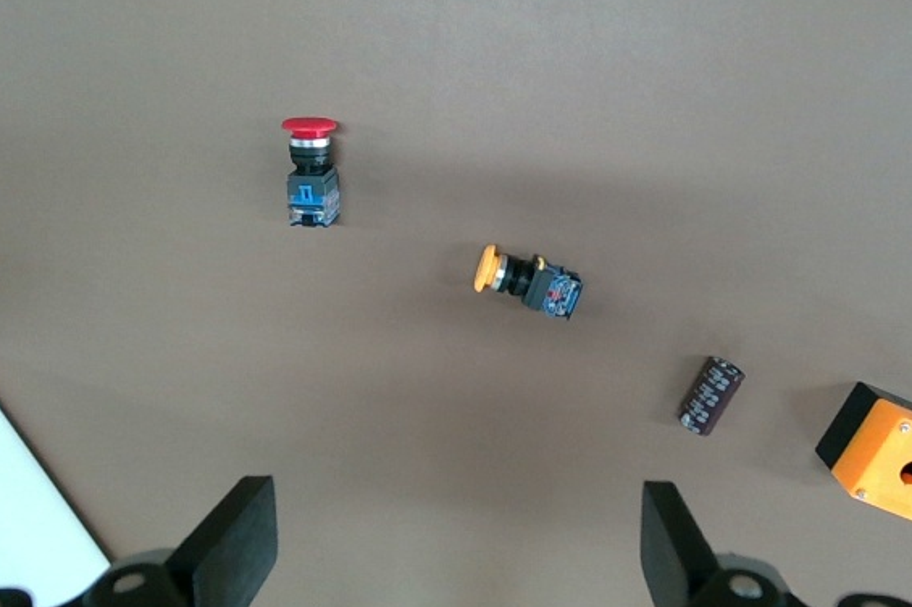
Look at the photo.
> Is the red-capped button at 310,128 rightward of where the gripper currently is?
no
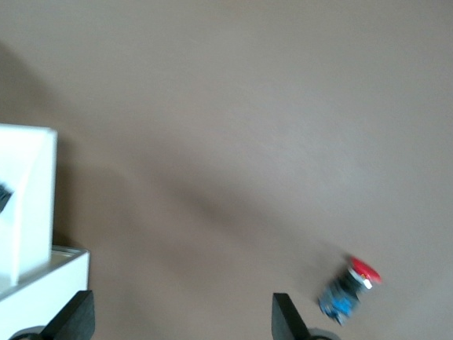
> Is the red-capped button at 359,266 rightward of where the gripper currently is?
yes
